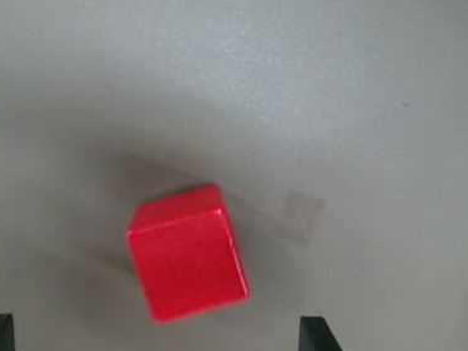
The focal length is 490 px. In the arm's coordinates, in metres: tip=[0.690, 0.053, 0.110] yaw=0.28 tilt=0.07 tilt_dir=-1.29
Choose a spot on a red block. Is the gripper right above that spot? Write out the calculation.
Red block: at (180, 237)
Going straight down, the gripper lands at: (166, 254)
Error right in the picture ~ 0.007 m
Error up in the picture ~ 0.009 m
Picture right, in the arm's axes = (cos(yaw), sin(yaw)) = (cos(0.28), sin(0.28)) = (0.961, 0.276)
Picture up, in the arm's axes = (-sin(yaw), cos(yaw)) = (-0.276, 0.961)
Move = error right * picture right + error up * picture up = 0.007 * (0.961, 0.276) + 0.009 * (-0.276, 0.961) = (0.004, 0.011) m
Target = tip + move = (0.690, 0.053) + (0.004, 0.011) = (0.694, 0.064) m
Length of the move = sqrt(0.004**2 + 0.011**2) = 0.012 m
Lined up (within 0.02 m)? 0.012 < 0.02, so yes
